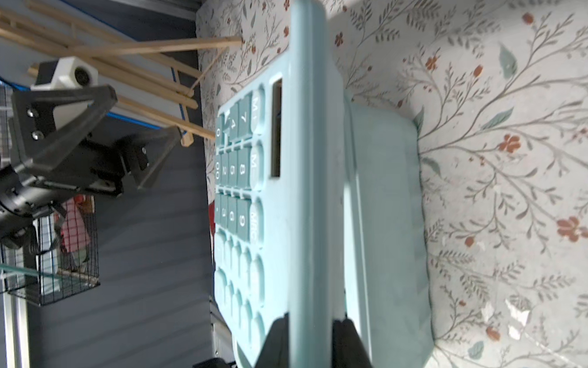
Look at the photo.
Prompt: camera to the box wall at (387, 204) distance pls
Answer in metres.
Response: Close to 0.250 m.

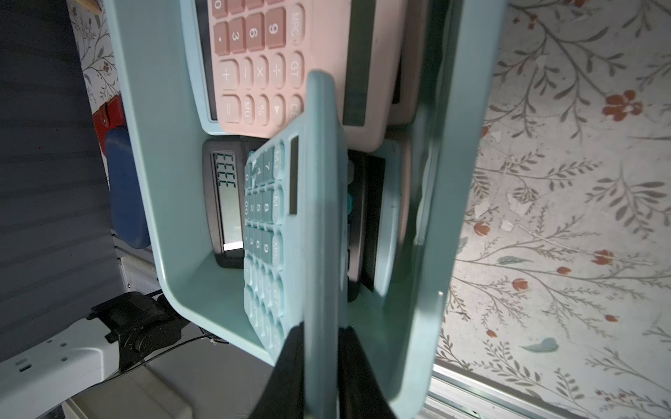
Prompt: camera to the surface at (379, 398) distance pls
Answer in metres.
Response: Close to 0.064 m.

